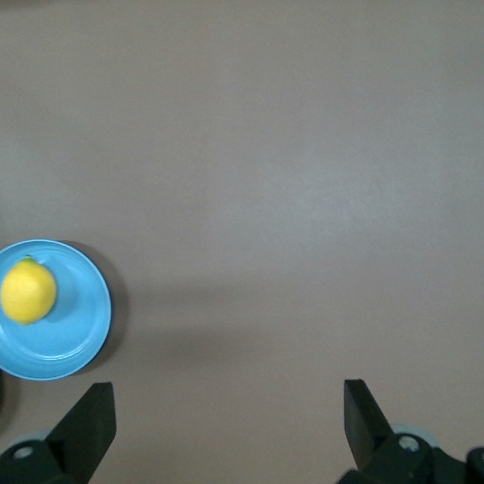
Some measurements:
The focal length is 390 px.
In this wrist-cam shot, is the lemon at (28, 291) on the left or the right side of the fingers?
Left

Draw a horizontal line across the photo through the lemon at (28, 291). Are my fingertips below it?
Yes

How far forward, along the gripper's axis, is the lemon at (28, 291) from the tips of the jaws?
About 34.3 centimetres

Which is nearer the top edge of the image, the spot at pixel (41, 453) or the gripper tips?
The gripper tips

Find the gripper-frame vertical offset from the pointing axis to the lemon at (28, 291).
Down: 4.3 centimetres

